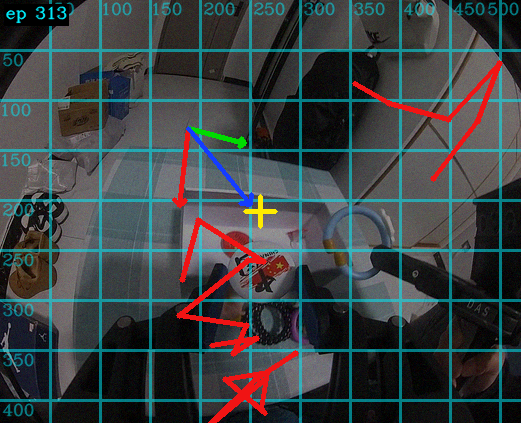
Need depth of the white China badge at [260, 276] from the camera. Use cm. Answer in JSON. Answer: {"estimate_cm": 11.8}
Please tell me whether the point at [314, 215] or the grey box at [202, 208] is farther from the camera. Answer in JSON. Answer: {"estimate": "point at [314, 215]"}
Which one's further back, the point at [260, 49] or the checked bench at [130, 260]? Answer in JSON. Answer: {"estimate": "point at [260, 49]"}
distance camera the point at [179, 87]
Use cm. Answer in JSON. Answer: {"estimate_cm": 151.3}
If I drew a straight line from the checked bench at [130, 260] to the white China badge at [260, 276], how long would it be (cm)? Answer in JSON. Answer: {"estimate_cm": 15.8}
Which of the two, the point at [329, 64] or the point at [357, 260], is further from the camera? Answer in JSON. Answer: {"estimate": "point at [329, 64]"}
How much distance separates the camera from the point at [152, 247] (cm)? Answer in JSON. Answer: {"estimate_cm": 20.5}
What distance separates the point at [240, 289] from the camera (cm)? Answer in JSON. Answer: {"estimate_cm": 11.4}
